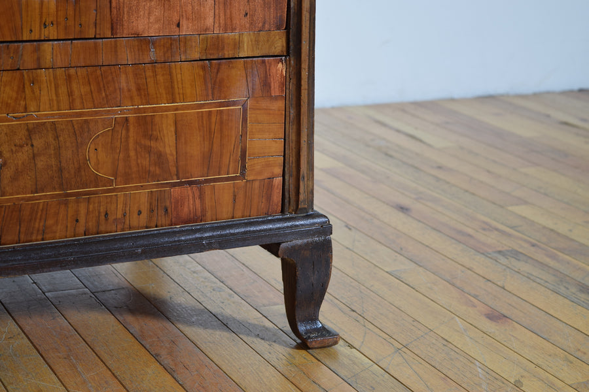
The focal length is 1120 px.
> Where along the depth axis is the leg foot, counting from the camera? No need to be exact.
1.5m
